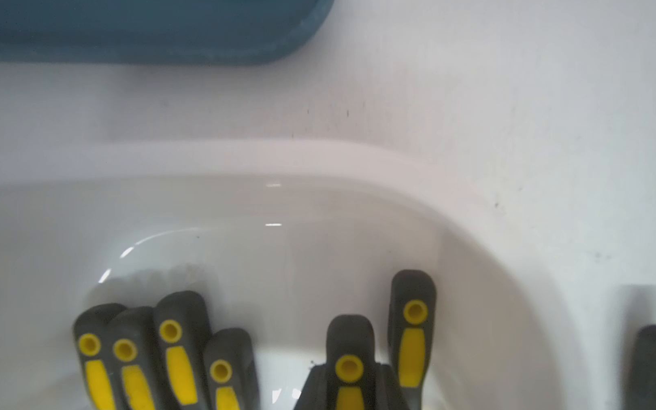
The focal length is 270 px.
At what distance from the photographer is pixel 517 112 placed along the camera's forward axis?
4.26 inches

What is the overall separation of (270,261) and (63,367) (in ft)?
0.331

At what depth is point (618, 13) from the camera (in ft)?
0.346

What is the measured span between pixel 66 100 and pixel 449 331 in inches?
7.23

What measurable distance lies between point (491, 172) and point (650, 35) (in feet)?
0.252

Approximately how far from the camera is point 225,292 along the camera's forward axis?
0.114m

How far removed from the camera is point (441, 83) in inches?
4.30

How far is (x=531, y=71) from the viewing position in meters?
0.108

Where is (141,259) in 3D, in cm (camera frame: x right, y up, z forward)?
(-7.7, -2.1, 11.3)

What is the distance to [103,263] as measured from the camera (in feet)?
0.367

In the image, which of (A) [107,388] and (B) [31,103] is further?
(B) [31,103]

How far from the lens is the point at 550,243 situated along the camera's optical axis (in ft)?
0.356

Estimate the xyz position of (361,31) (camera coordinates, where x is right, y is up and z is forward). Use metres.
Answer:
(0.014, 0.064, 0.109)

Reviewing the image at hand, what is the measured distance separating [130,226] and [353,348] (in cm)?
10.0

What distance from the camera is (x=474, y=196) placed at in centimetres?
11.0

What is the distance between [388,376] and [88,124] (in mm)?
149

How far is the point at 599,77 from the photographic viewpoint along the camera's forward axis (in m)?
0.106

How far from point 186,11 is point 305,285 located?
0.112m

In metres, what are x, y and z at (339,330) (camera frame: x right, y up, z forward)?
(0.003, -0.035, 0.079)
